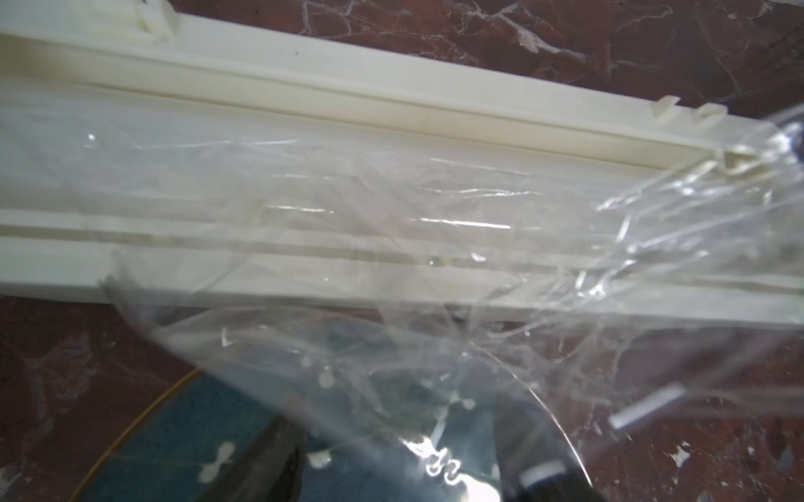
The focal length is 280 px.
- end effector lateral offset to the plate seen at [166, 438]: 8.8 cm to the left
